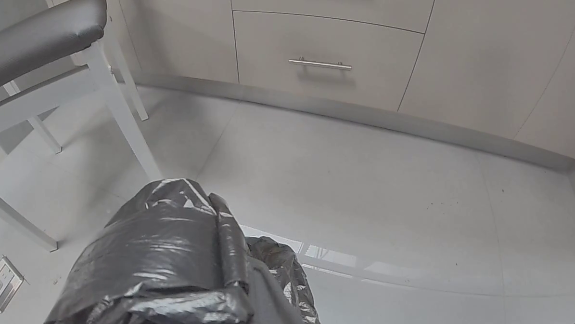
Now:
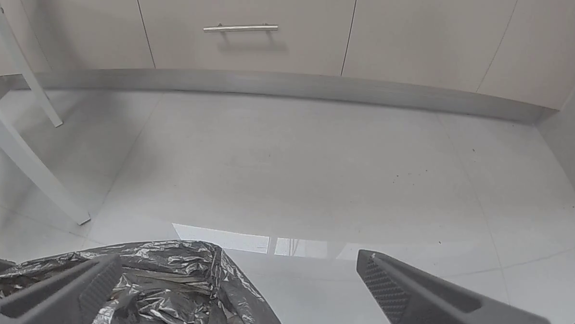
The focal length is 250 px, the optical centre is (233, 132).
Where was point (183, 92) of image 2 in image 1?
[257, 105]
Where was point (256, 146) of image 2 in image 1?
[318, 162]
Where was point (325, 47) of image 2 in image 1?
[388, 87]
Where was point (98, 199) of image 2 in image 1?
hidden
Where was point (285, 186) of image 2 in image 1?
[339, 199]
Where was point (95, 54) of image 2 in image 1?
[186, 64]
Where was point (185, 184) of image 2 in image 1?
[258, 186]
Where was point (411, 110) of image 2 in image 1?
[454, 147]
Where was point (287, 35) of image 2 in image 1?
[358, 74]
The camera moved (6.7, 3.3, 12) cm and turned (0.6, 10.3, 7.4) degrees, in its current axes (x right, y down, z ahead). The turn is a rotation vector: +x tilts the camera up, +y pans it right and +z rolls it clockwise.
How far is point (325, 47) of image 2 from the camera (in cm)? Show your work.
Match in image 1: (388, 87)
Lens distortion: too large to triangulate
Estimated depth ≈ 49.5 cm
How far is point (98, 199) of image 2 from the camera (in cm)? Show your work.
Match in image 1: hidden, so can't triangulate
Estimated depth ≈ 47.6 cm
